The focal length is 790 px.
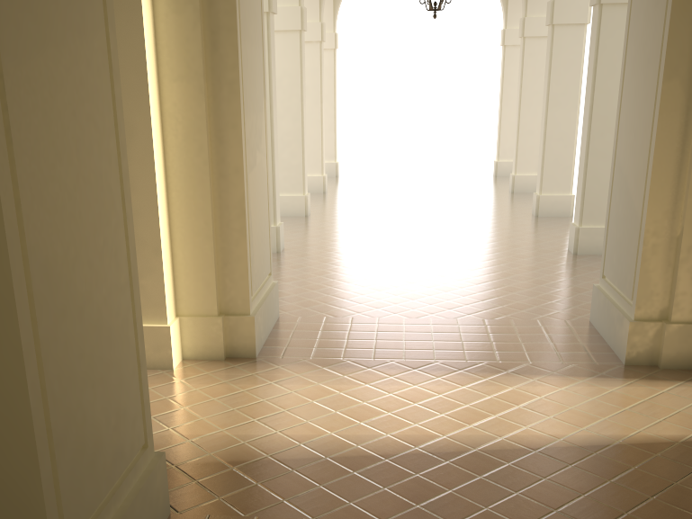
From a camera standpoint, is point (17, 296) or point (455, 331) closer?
point (17, 296)

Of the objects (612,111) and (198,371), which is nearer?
(198,371)

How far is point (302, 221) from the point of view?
15.9 meters

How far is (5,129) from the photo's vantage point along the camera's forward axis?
9.78 ft

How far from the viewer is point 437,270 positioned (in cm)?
1145

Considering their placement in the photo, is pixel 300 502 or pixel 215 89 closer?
pixel 300 502

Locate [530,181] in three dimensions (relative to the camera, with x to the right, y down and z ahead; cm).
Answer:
(451, -188, 1986)

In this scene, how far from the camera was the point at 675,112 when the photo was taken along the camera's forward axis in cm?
699

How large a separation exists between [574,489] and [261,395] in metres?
2.78

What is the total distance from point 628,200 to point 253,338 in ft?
12.6

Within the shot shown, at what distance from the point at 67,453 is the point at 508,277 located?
8.38m

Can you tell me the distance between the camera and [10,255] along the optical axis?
2932mm

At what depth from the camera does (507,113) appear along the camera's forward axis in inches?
920

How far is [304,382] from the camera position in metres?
6.97

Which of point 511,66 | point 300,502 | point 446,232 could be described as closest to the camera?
point 300,502

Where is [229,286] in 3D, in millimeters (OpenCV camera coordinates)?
(-1126, 262, 7576)

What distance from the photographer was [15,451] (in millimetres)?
3092

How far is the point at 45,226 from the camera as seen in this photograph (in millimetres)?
3236

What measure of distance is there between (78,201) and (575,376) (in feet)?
16.4

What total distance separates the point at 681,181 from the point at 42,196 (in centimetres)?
569

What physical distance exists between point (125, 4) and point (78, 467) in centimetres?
448

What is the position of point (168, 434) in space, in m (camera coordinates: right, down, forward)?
(-1.36, 1.34, 5.87)

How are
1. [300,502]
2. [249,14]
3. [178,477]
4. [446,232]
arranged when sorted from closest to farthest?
[300,502]
[178,477]
[249,14]
[446,232]
